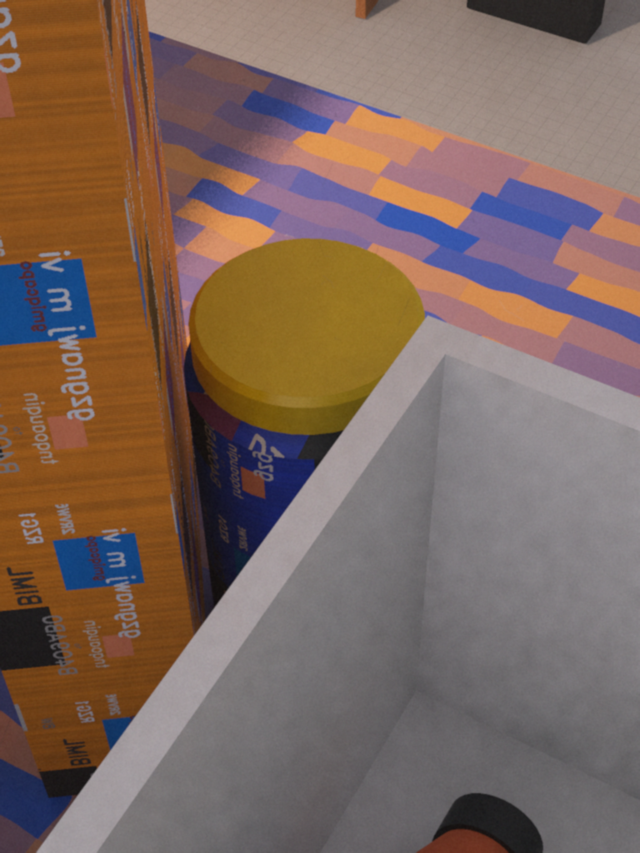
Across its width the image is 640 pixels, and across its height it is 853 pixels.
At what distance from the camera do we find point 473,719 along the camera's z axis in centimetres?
45.7

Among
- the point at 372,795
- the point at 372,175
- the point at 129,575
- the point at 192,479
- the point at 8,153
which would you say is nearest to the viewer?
the point at 8,153

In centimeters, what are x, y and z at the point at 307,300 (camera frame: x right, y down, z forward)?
(-0.4, -3.5, 38.1)

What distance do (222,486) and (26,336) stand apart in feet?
0.404

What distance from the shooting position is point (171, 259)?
472 mm

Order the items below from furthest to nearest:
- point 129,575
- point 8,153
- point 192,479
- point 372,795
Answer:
point 192,479, point 372,795, point 129,575, point 8,153

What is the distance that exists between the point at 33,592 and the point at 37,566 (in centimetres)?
1.2

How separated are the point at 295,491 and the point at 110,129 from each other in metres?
0.156

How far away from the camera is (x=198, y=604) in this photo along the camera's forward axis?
0.436 m

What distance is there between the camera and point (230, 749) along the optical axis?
0.305 metres

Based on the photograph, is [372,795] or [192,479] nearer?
[372,795]

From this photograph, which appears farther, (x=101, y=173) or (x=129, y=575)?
(x=129, y=575)

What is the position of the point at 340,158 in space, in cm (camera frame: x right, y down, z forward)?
(1.0, -12.8, 65.3)

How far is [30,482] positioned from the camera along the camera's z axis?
1.049ft

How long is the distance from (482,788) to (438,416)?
15.0cm

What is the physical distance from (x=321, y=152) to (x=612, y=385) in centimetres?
19.2

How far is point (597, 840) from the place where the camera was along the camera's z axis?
0.430 metres

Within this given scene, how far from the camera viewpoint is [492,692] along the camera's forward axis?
0.439 metres

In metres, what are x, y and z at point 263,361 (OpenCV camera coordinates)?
(-0.015, -0.017, 0.366)

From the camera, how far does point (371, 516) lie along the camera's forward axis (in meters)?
0.334

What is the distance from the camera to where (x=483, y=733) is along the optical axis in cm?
45.4

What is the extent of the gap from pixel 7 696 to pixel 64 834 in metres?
0.219

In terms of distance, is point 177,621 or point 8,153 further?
point 177,621
